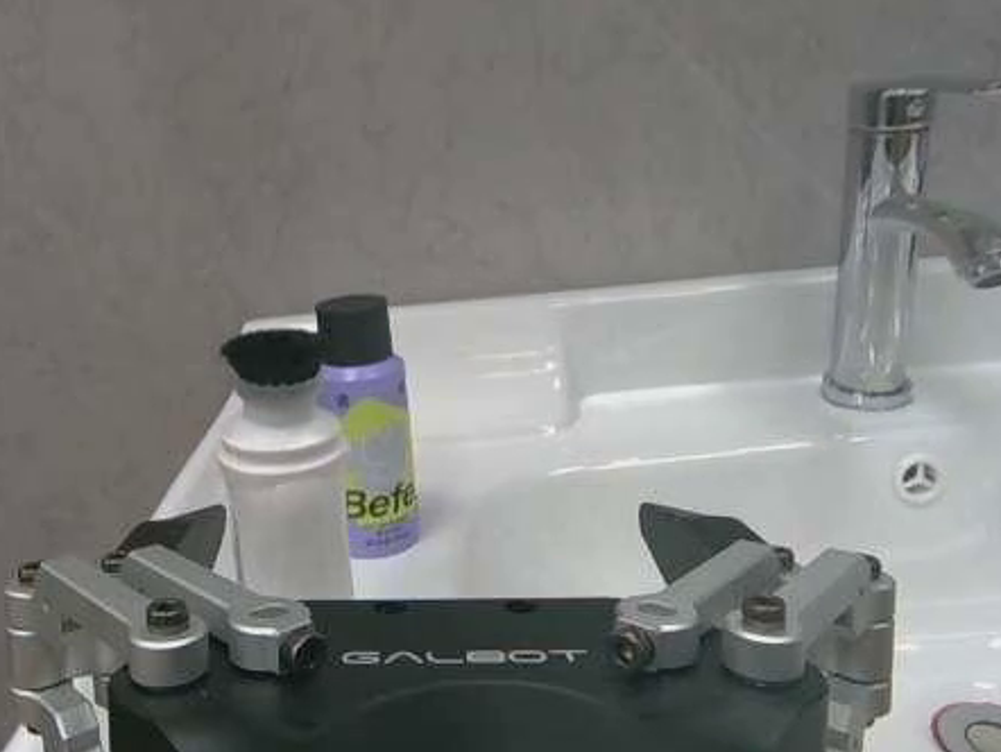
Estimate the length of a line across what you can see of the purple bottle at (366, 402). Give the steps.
Actual size ≈ 12.5 cm
Edge pixels: (351, 294), (388, 557)
Size in pixels = √((388 - 351)² + (557 - 294)²) = 266 px
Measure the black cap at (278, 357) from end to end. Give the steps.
Actual size ≈ 2.8 cm
Edge pixels: (225, 357), (320, 357)
Size in pixels = 320 - 225 = 95 px
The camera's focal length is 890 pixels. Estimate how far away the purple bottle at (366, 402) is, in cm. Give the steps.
Depth = focal length · actual size / size in pixels = 890 · 12.5 / 266 = 41.8 cm
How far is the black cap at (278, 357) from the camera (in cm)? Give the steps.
Depth = focal length · actual size / size in pixels = 890 · 2.8 / 95 = 26.2 cm
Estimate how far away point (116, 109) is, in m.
0.599
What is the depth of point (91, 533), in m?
0.685
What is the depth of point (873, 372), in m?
0.540
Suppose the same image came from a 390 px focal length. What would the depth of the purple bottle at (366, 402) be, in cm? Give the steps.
Depth = focal length · actual size / size in pixels = 390 · 12.5 / 266 = 18.3 cm
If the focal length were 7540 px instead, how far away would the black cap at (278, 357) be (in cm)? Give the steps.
Depth = focal length · actual size / size in pixels = 7540 · 2.8 / 95 = 222.2 cm
